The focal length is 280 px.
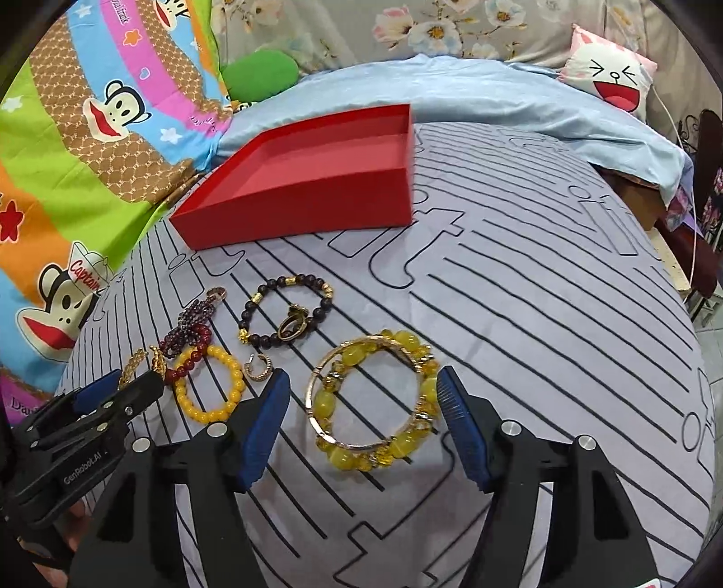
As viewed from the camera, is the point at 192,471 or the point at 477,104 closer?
the point at 192,471

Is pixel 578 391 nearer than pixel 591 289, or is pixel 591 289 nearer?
pixel 578 391

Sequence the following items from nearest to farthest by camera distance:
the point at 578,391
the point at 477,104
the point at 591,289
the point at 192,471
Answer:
the point at 192,471 → the point at 578,391 → the point at 591,289 → the point at 477,104

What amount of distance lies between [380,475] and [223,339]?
0.140m

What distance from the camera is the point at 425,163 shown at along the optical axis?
10.94 inches

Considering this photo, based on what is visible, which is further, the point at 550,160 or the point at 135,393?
the point at 550,160

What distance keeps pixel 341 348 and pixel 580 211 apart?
23.8 cm

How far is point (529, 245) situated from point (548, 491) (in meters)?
0.161

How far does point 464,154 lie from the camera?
28.0 centimetres

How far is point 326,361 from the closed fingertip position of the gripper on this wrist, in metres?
0.033

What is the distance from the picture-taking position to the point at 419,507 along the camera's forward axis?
0.323 feet

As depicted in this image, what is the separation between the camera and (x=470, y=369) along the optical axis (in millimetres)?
134

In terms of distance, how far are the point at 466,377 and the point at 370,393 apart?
5.0cm

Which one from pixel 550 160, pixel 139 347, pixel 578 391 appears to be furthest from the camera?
pixel 550 160

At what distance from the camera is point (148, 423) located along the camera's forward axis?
147 millimetres

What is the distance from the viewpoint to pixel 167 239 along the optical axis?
0.312m

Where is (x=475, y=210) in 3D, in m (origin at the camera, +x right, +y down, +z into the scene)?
(0.093, -0.078, 0.210)

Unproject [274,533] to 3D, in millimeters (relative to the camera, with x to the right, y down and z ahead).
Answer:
(-43, 112, 98)

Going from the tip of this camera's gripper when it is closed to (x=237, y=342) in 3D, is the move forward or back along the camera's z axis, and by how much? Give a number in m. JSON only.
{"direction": "forward", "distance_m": 0.049}

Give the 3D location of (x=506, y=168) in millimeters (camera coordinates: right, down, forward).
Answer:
(153, -145, 247)

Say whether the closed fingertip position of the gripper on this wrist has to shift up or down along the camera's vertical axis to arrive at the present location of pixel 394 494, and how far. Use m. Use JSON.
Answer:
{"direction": "down", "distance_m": 0.049}

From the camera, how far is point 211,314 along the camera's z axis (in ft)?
0.648

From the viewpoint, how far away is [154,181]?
424 mm

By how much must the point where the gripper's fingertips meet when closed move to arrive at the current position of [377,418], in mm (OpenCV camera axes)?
(6, 19, 1)

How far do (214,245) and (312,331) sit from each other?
16.8 cm

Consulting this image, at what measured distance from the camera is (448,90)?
1.397 ft

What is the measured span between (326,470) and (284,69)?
1333 millimetres
